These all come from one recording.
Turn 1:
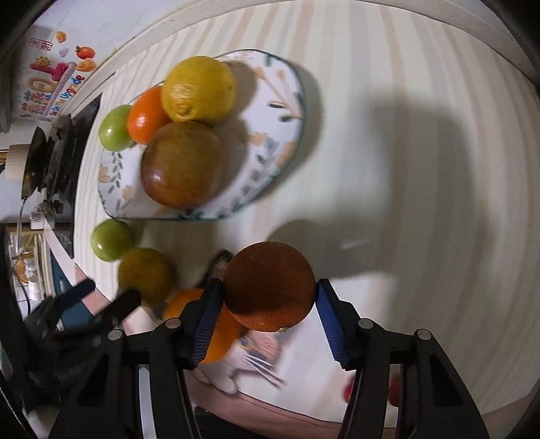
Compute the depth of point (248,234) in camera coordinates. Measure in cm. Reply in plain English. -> Its depth is about 16.5 centimetres.
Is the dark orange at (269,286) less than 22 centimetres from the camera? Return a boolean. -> true
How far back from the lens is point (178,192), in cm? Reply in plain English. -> That's 12.3 centimetres.
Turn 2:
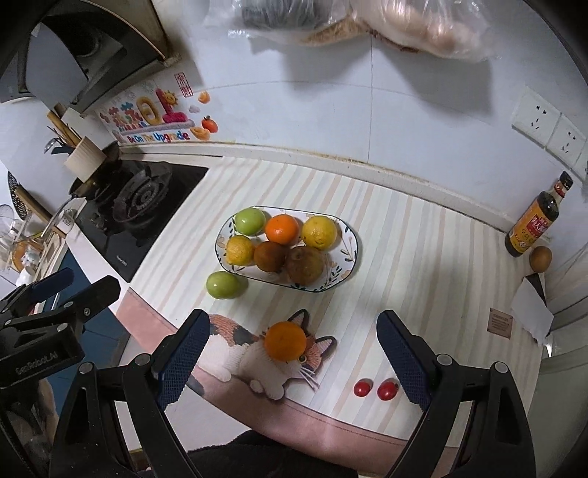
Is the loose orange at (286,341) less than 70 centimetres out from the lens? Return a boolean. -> true
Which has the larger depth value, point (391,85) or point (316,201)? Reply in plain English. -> Point (316,201) is more distant.
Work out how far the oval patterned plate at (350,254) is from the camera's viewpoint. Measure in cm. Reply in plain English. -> I'd estimate 39.7 centimetres.
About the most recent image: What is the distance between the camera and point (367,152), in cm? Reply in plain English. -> About 44.1 centimetres from the camera.
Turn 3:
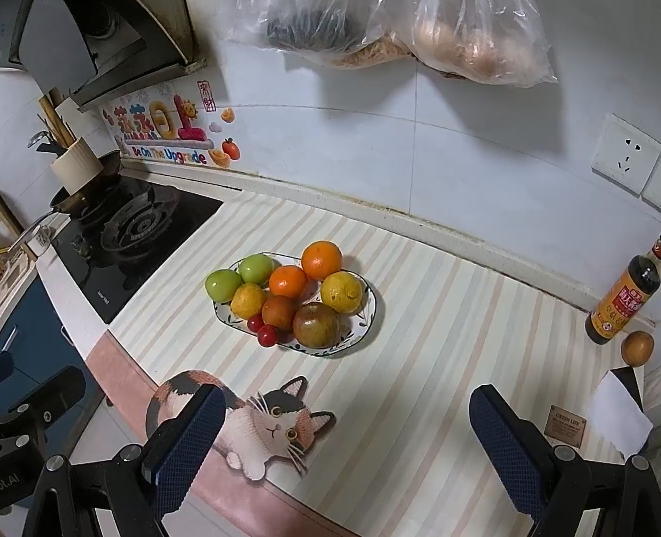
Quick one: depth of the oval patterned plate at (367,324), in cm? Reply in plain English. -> It's about 44.2 centimetres away.
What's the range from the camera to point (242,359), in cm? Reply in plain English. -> About 45.1 centimetres from the camera.
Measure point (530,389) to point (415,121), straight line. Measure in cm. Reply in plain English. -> It comes to 43.4 centimetres.
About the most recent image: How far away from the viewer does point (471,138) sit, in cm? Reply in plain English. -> Maybe 38.4 centimetres.
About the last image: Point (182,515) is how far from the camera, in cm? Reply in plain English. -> That's 84.2 centimetres.
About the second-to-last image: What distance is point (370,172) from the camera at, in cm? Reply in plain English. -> It's 47.2 centimetres away.
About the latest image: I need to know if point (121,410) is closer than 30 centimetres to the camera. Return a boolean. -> false
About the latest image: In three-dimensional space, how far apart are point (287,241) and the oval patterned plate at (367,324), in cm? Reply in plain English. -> About 25.7 centimetres.
